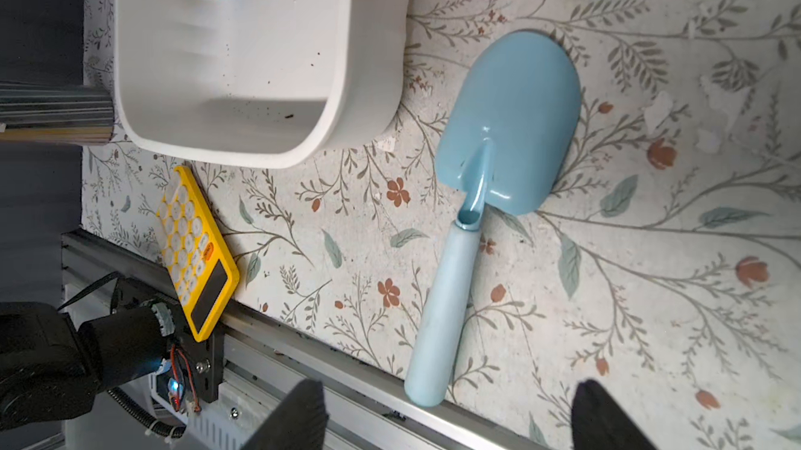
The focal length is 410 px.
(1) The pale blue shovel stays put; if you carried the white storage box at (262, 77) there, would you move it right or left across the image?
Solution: right
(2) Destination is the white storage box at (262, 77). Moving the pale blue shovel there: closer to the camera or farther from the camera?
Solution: farther
